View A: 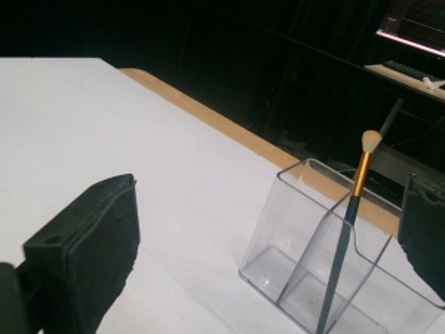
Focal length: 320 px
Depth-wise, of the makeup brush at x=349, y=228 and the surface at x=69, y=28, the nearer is the makeup brush at x=349, y=228.
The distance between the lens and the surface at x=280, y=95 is 157.9 centimeters.
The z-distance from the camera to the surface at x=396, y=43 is 142.2 centimeters.
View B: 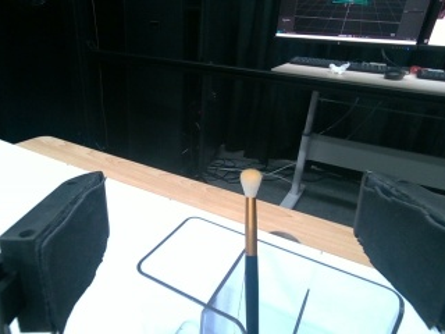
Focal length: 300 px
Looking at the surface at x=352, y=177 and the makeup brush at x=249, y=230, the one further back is the surface at x=352, y=177.
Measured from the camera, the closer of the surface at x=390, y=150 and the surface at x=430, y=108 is the surface at x=430, y=108.
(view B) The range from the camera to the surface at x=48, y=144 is 58.8 centimeters.
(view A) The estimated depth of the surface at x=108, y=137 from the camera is 41.3 centimeters.
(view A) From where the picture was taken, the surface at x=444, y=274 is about 7.5 centimeters away.
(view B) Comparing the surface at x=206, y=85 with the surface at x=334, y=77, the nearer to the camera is the surface at x=334, y=77.
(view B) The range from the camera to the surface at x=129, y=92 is 144.2 centimeters.
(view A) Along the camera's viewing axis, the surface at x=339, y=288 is 21.4 centimeters out.
